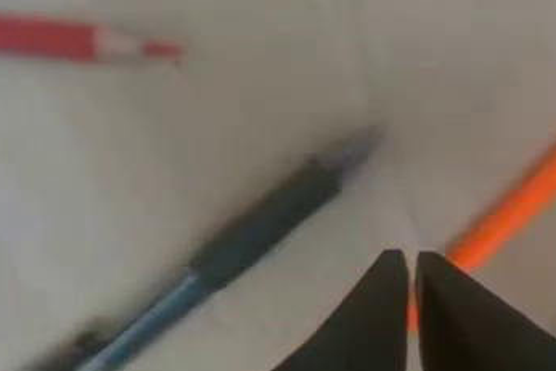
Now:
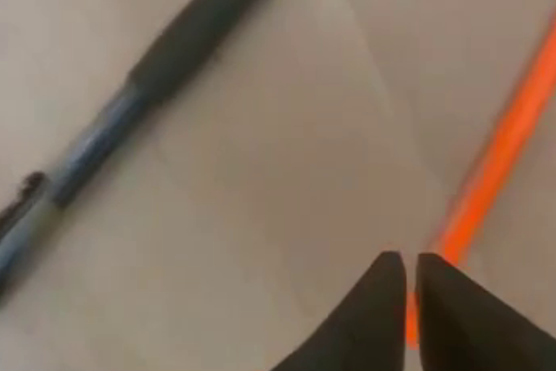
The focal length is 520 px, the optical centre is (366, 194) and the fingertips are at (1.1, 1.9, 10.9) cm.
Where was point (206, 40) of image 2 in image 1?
[269, 237]
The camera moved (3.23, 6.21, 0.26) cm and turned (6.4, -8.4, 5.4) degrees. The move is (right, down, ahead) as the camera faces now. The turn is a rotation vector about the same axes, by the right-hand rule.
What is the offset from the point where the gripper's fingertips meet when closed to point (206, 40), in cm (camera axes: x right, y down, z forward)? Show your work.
Match in image 1: (269, 237)
Lens distortion: small
Corrected for the turn = (269, 237) rotated by (-6.4, 8.4, -5.4) degrees = (353, 301)
Parallax in y = 301 - 40 = 261 px
Pixels from centre = 301 - 194 = 107 px
Depth = (focal length * move down - pixels from centre * move ahead) / parallax = (520 * 6.21 - 107 * 0.26) / 261 = (3229.2 - 27.82) / 261 = 3201.38 / 261 = 12.3 cm
Right of the camera = (x - centre x) * depth / focal length = (206 - 366) * 12.3 / 520 = -3.8 cm
Down from the camera = (y - centre y) * depth / focal length = (40 - 194) * 12.3 / 520 = -3.6 cm
From the fingertips = (right, down, depth) - fingertips = (-3.8, -3.6, 12.3) - (1.1, 1.9, 10.9) = (-4.9, -5.5, 1.4) cm
Between the fingers? no
